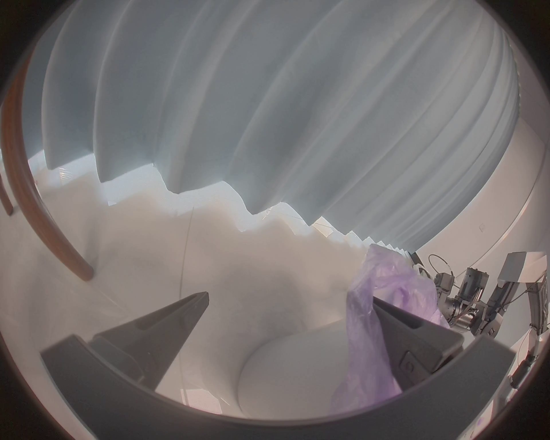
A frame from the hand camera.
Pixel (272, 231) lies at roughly 430 millimeters from the camera.
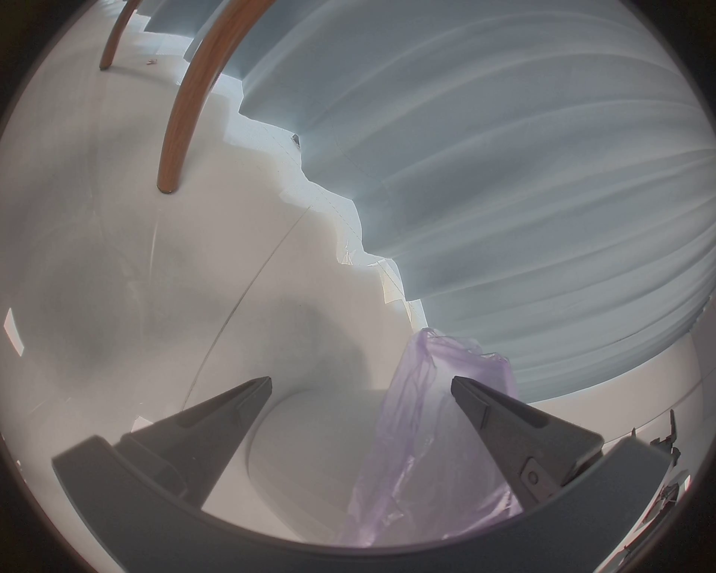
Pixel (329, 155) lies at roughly 287 millimeters from the camera.
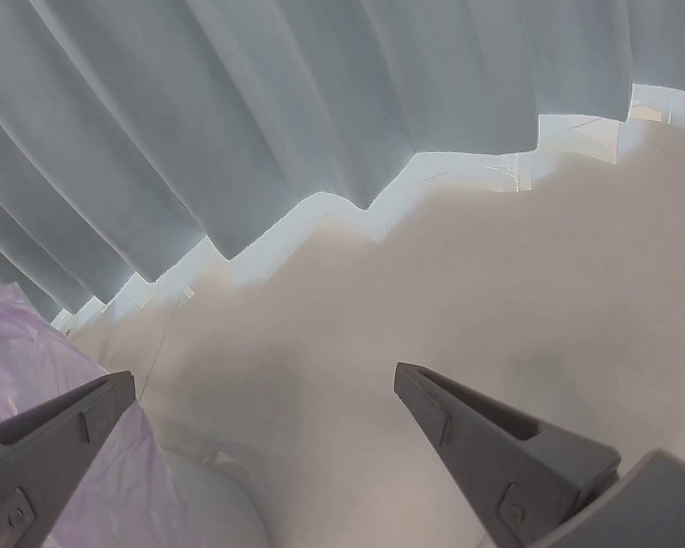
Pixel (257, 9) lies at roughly 208 millimeters from the camera.
